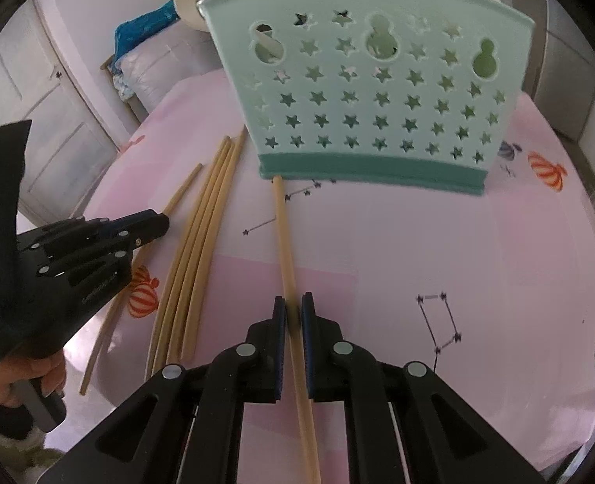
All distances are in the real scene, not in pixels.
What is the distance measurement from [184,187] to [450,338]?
23.1 cm

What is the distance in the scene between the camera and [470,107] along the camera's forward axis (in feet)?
0.32

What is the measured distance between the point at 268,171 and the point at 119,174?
0.746ft

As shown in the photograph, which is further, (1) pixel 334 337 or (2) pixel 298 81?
(2) pixel 298 81

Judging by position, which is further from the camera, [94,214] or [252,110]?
[94,214]

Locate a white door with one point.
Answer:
(51,115)

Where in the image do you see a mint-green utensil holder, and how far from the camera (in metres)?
[372,83], 0.106 metres

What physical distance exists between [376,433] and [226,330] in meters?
0.10

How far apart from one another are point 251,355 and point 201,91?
1.438 feet

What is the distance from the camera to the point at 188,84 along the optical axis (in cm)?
39.3

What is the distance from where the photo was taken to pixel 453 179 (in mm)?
146

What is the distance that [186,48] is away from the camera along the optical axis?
0.66m

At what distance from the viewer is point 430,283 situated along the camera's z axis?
4.80 inches

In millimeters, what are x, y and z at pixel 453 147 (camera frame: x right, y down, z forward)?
(102, -61, 125)

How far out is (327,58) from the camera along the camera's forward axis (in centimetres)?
9.8

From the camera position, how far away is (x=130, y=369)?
0.388 ft

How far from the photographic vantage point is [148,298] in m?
0.15

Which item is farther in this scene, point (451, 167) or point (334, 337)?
point (451, 167)

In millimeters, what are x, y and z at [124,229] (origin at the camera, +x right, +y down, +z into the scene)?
(-119, -9, 135)
